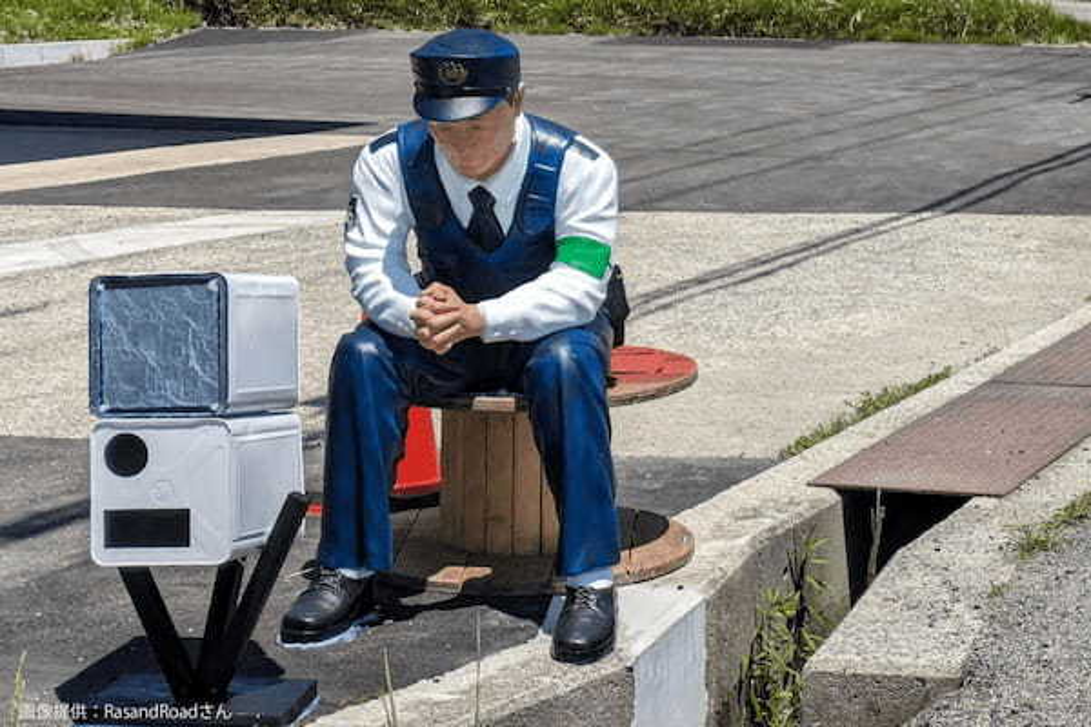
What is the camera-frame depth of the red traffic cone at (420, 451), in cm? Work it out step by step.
Edge pixels: (427, 407), (412, 496)
Physical span across the view ≈ 27.7 cm
Apparent span = √((427 − 412)² + (496 − 407)²) = 90 px
Focal length ≈ 2900 px
Depth = focal length × physical span / apparent span = 2900 × 27.7 / 90 = 892.6 cm
